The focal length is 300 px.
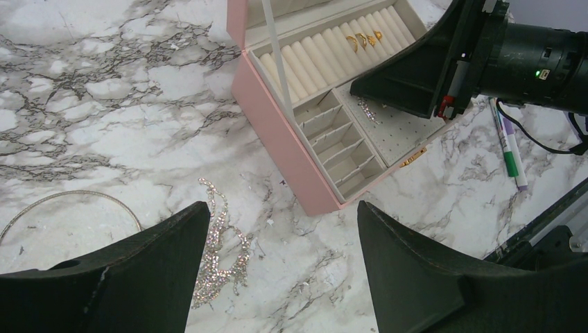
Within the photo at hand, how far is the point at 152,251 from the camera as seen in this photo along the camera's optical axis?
8.9 centimetres

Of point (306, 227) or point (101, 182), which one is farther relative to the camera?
point (306, 227)

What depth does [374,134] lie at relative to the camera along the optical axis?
304mm

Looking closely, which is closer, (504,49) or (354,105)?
(504,49)

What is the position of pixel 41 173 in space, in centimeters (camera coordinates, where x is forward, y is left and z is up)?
(26.5, 22.8, -0.3)

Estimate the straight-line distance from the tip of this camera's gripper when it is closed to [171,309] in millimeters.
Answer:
65

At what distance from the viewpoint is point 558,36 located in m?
0.21

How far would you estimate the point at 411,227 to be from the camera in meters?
0.39

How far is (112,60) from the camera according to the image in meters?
0.31

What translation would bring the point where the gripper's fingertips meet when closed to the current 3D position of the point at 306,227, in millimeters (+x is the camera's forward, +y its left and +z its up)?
(191, -18, -47)

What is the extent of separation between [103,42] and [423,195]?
1.386 feet

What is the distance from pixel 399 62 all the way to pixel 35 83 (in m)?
0.34

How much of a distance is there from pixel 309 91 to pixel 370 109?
6.7cm

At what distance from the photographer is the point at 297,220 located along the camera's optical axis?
33.9 cm

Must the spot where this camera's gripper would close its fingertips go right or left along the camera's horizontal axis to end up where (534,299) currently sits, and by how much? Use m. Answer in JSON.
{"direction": "right", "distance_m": 0.043}

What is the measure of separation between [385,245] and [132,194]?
26.3 centimetres

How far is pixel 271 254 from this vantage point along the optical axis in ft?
1.05

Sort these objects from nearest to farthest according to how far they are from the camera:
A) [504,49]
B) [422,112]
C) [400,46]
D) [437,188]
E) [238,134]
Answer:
[504,49]
[422,112]
[238,134]
[400,46]
[437,188]

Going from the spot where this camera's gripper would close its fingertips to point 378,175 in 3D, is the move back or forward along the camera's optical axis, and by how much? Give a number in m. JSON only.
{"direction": "forward", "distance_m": 0.146}

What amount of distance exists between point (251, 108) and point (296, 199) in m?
0.11

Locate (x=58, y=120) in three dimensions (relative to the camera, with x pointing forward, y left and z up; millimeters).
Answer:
(279, 224, 47)

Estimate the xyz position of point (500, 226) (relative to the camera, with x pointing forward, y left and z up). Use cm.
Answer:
(44.7, -30.6, -8.5)

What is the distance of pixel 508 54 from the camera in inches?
8.69

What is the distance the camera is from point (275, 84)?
28.9 centimetres

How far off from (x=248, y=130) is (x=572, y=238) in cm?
55.4

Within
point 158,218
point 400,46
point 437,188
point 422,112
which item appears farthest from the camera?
point 437,188

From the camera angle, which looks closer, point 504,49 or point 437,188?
point 504,49
